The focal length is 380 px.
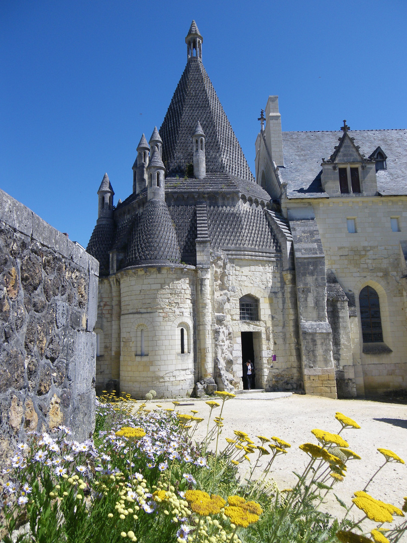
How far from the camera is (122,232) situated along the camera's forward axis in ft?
54.1

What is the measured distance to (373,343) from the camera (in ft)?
55.4

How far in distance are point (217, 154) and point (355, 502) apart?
16735 mm

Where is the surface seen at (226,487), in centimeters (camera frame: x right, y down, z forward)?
(26, 243, 424)

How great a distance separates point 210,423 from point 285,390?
6477 mm

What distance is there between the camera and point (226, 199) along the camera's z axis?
1605cm

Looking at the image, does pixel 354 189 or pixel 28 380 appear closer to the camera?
pixel 28 380

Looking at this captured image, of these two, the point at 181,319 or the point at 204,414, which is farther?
the point at 181,319

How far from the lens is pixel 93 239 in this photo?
17.1 meters

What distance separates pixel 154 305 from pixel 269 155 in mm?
11495

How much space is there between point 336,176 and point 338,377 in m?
9.17

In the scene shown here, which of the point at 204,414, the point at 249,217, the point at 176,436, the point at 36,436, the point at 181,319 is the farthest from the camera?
the point at 249,217

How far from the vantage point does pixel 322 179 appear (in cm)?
1808

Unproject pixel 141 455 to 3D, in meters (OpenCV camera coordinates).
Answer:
(-0.58, 1.73, 3.54)

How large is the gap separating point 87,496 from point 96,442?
1411mm

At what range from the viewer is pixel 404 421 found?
10.1 meters

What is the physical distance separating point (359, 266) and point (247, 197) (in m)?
6.04

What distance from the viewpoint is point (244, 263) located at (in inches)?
609

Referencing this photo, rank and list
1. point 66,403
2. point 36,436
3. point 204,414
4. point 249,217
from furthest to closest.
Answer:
1. point 249,217
2. point 204,414
3. point 66,403
4. point 36,436

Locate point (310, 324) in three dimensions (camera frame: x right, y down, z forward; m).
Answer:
(4.29, 2.12, 15.07)

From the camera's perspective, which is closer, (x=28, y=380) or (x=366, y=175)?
(x=28, y=380)

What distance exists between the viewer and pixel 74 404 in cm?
374

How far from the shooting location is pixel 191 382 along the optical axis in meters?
13.5
